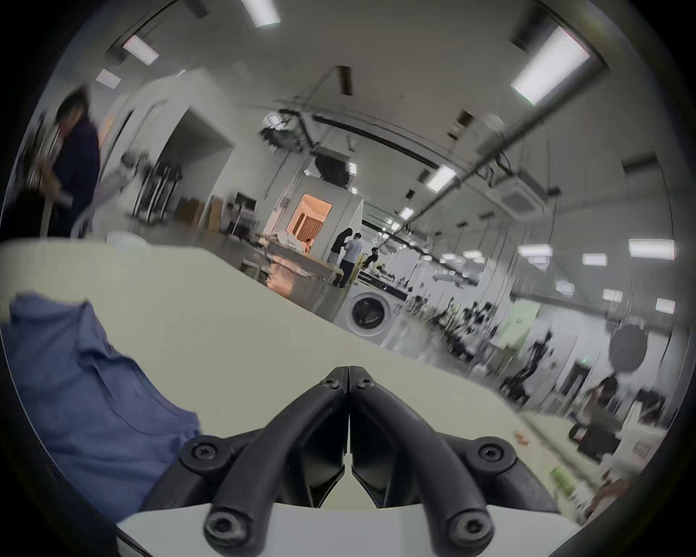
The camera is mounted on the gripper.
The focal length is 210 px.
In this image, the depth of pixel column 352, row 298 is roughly 211 cm.
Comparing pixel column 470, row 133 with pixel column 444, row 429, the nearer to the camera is pixel column 444, row 429.
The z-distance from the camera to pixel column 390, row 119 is 483 cm.
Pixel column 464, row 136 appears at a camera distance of 408 cm.
